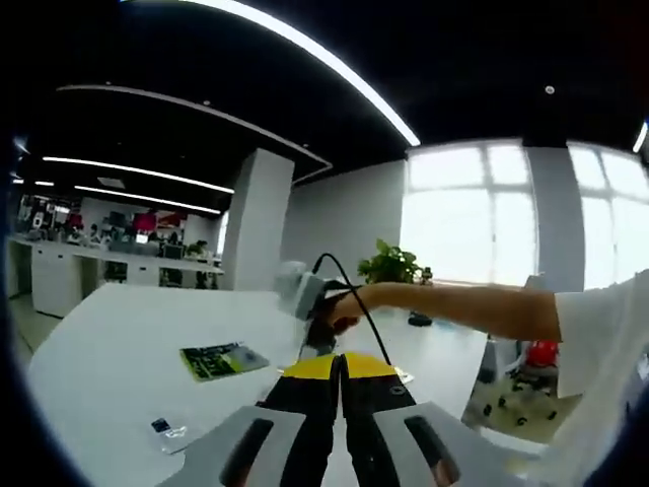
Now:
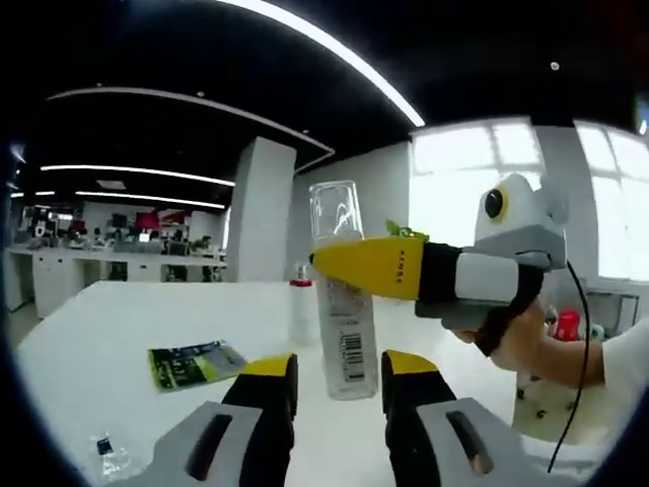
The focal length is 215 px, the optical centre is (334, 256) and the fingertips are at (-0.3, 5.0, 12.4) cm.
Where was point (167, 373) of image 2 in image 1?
[201, 367]
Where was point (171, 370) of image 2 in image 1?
[204, 365]
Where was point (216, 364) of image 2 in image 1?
[239, 360]
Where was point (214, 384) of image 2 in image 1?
[241, 374]
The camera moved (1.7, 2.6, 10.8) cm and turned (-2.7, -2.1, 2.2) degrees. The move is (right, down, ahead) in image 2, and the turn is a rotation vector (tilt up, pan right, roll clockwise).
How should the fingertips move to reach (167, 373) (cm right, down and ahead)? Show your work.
In image 1: (201, 367)
Lens distortion: too large to triangulate
Depth by eye ≈ 19.4 cm
Right of the camera ≈ -23.0 cm
Down from the camera ≈ 16.2 cm
Offset = (right, down, depth) - fingertips = (-23.0, 16.2, 19.4) - (-0.3, 5.0, 12.4) = (-22.7, 11.2, 7.0) cm
Between the fingers? no
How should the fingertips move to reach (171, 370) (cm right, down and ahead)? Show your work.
In image 1: (204, 365)
Lens distortion: too large to triangulate
Depth by eye ≈ 20.5 cm
Right of the camera ≈ -23.0 cm
Down from the camera ≈ 16.2 cm
Offset = (right, down, depth) - fingertips = (-23.0, 16.2, 20.5) - (-0.3, 5.0, 12.4) = (-22.7, 11.2, 8.1) cm
Between the fingers? no
